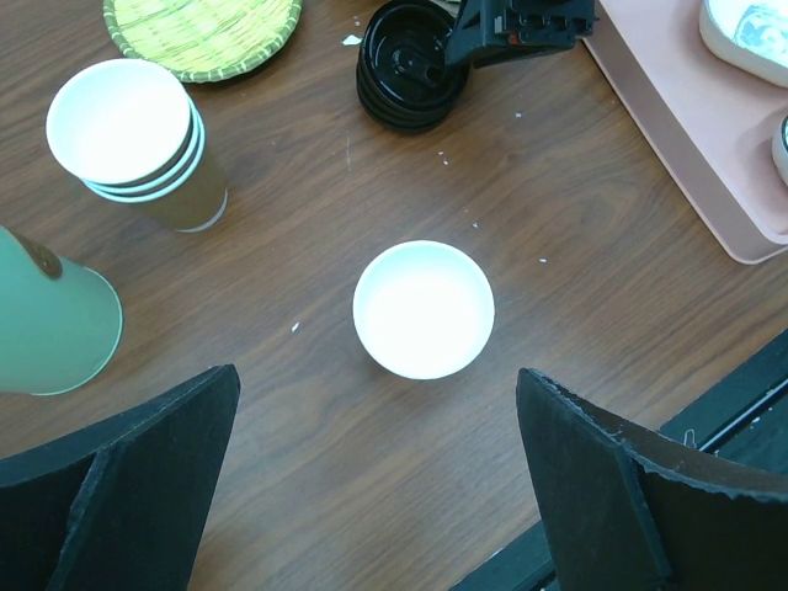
Would the paper cup at (118, 120) remain out ahead of the end effector after it moves 26 centimetres forward?
A. Yes
B. No
B
what's the side-to-side gap from the fingers to the paper cup at (118, 120)
A. left by 16.8 centimetres
B. right by 16.8 centimetres
A
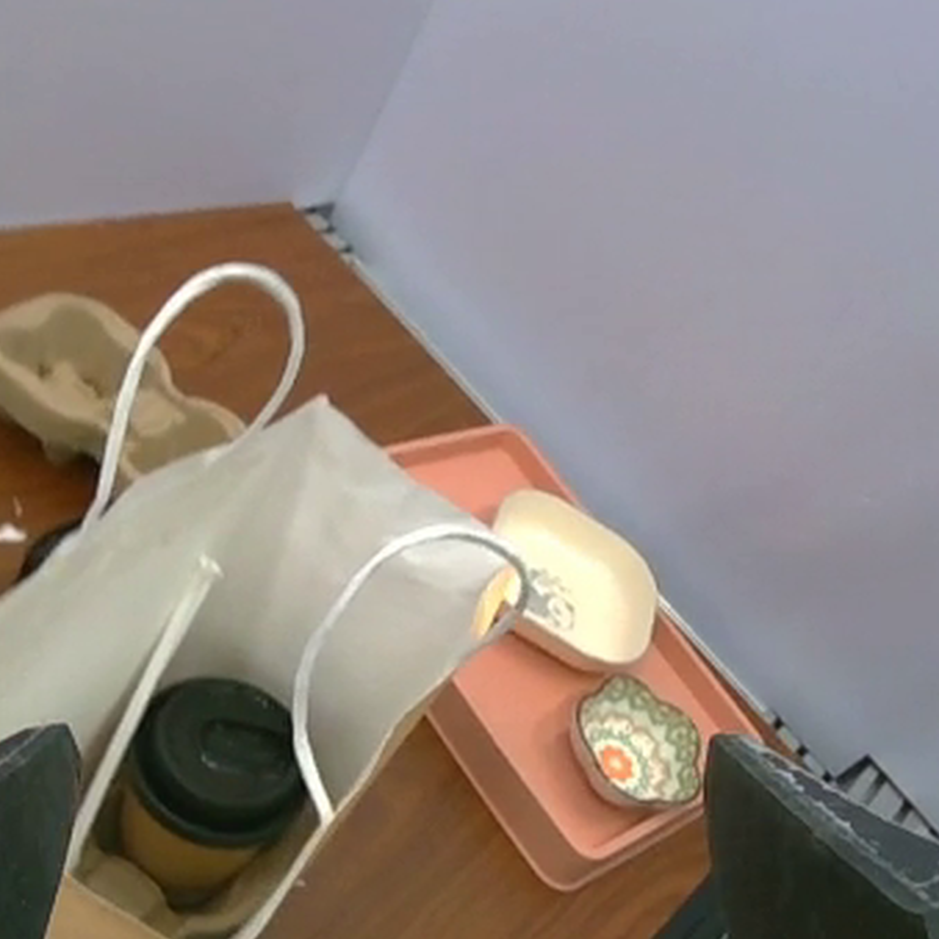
Would the kraft paper bag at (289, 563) remain out ahead of the end effector after it moves 35 centimetres forward?
A. No
B. Yes
A
what's the side-to-side gap from the fingers to the kraft paper bag
A. left by 6.1 centimetres
B. right by 6.1 centimetres
A
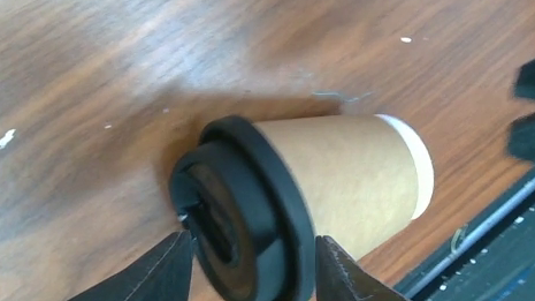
what's the side-to-side gap from the fingers to the black lid
(Unit: cm)
Left by 0.6 centimetres
